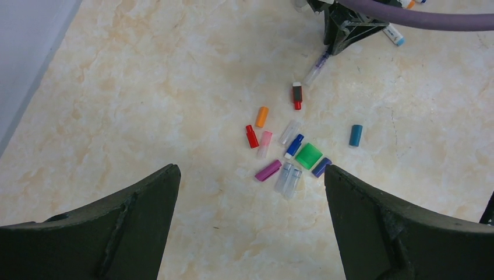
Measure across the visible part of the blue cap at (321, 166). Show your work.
Real span ≈ 3.1 cm
Edges: (314, 175), (329, 159)
Apparent span = √((329 - 314)² + (175 - 159)²) = 22 px
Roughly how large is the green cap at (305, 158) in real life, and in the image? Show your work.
Real span ≈ 3.1 cm
Edges: (301, 164), (315, 148)
Apparent span = √((315 - 301)² + (164 - 148)²) = 21 px
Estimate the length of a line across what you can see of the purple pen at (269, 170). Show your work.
Real span ≈ 4.0 cm
Edges: (257, 179), (280, 163)
Apparent span = √((280 - 257)² + (179 - 163)²) = 28 px
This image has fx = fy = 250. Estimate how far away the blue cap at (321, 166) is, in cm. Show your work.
Distance = focal length · real span / apparent span = 250 · 3.1 / 22 = 35.2 cm
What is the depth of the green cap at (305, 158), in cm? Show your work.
Distance = focal length · real span / apparent span = 250 · 3.1 / 21 = 36.9 cm
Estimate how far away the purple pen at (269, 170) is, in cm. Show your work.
Distance = focal length · real span / apparent span = 250 · 4.0 / 28 = 35.7 cm
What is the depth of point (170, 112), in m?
0.40
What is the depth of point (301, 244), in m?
0.36
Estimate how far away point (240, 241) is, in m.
0.37
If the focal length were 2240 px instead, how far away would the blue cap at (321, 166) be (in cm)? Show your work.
Distance = focal length · real span / apparent span = 2240 · 3.1 / 22 = 315.6 cm
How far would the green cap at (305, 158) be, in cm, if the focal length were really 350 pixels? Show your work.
Distance = focal length · real span / apparent span = 350 · 3.1 / 21 = 51.7 cm
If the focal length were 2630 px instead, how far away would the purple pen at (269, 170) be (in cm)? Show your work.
Distance = focal length · real span / apparent span = 2630 · 4.0 / 28 = 375.7 cm
